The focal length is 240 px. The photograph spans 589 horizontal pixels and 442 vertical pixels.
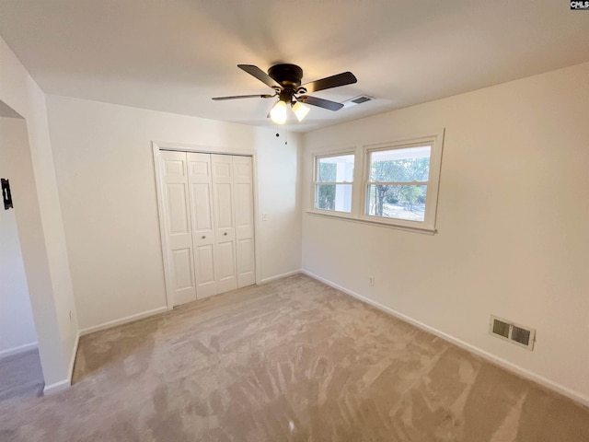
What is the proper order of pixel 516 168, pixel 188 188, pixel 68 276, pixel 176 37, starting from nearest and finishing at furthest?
pixel 176 37 → pixel 516 168 → pixel 68 276 → pixel 188 188

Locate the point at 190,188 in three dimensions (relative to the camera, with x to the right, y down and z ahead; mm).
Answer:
(-1353, -423, 3133)

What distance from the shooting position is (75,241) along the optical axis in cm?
248

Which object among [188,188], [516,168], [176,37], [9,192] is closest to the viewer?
[176,37]

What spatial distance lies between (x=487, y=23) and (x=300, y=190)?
3.07 meters

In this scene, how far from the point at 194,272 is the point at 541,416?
3.55 m

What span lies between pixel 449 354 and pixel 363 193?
193 cm

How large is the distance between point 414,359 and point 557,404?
942 millimetres

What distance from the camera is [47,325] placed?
1.82 meters

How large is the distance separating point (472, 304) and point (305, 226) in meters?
2.52

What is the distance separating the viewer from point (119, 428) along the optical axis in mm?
1592

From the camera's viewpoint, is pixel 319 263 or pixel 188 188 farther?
pixel 319 263

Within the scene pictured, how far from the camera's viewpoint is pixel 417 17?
122 centimetres

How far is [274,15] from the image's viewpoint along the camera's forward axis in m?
1.20

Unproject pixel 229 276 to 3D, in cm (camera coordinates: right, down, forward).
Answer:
(-98, 84, 364)

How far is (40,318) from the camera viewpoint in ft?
5.87

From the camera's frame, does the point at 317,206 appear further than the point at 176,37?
Yes

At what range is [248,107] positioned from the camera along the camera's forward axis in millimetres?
2576

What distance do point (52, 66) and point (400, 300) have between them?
3.80 metres

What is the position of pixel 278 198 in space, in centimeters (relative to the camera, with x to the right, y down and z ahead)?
(-26, -36, 389)

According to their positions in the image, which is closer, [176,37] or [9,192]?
[176,37]

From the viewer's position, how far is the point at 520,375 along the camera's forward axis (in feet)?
6.72

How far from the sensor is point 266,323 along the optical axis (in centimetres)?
279
